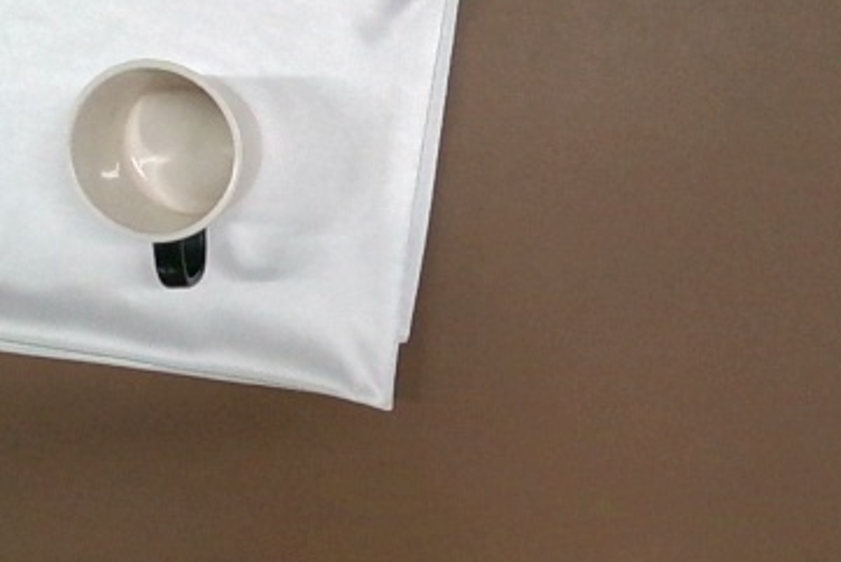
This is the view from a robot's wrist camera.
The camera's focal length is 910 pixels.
Assuming grippers parked at each side edge of the image and the closer one picks things up, will the left gripper pick up the cup?
Yes.
If you read the photo like a line of Hebrew text, does the cup come after or before the middle?
After.
